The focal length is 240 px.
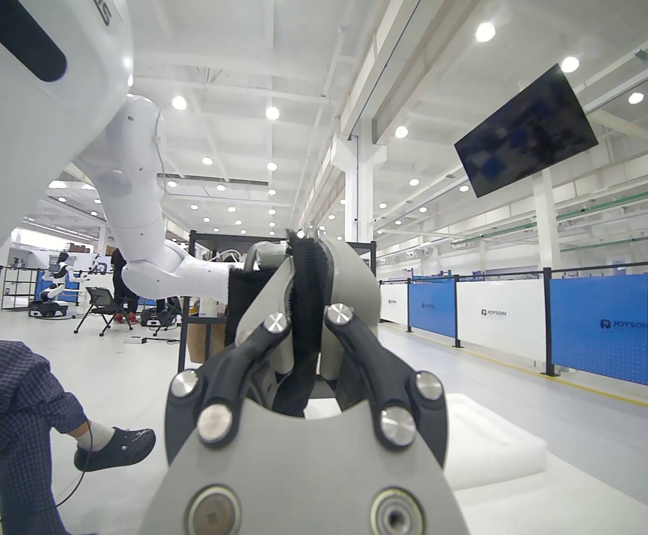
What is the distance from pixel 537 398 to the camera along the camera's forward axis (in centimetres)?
185.4

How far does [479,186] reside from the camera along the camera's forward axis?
318.3cm

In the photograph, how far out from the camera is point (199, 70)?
365.1 cm

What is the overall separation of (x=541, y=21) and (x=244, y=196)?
599.1 cm

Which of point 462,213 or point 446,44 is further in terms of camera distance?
point 462,213

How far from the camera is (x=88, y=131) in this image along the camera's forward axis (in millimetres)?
207

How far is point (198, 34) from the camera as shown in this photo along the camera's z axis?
3143 mm

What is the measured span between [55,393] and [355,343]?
2.899 ft

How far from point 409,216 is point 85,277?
671.3 cm

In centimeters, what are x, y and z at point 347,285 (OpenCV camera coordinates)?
(1.4, 1.1, 10.3)

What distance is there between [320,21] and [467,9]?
5.795 feet

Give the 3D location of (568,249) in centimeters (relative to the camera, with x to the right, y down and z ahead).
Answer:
(435.9, -17.9, 376.2)

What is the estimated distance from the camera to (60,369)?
1.897 meters

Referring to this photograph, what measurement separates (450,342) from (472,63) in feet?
13.368

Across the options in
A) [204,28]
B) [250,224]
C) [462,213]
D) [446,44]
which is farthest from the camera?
[250,224]

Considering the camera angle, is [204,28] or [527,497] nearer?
[527,497]

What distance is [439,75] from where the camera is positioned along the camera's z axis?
308.9 cm

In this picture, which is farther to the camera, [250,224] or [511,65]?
[250,224]

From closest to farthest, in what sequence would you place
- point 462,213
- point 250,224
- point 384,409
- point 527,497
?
point 384,409 → point 527,497 → point 462,213 → point 250,224

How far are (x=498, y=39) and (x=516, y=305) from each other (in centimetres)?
324.1

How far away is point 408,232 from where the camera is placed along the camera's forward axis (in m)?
5.824

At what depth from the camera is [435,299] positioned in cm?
405.0

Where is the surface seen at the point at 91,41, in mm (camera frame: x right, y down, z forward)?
(-157, -157, 155)
